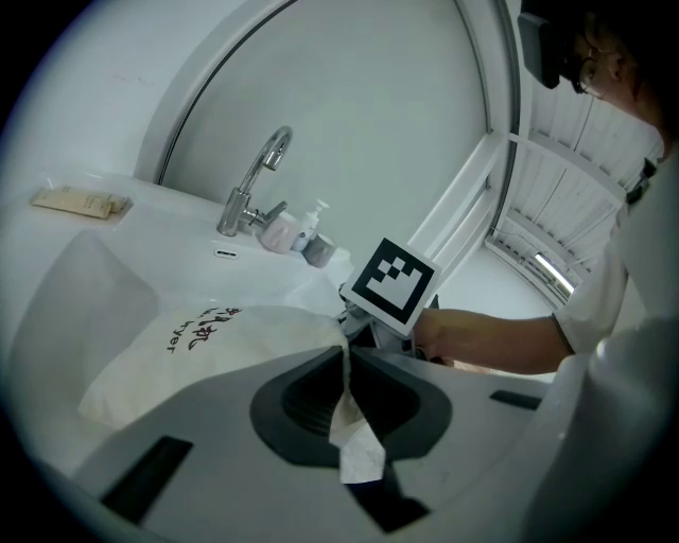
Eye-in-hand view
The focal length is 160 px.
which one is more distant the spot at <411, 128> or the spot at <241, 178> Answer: the spot at <411, 128>
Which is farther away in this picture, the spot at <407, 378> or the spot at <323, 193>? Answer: the spot at <323, 193>
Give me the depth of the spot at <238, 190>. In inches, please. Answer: about 11.4 inches
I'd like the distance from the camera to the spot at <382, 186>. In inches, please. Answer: about 31.1 inches
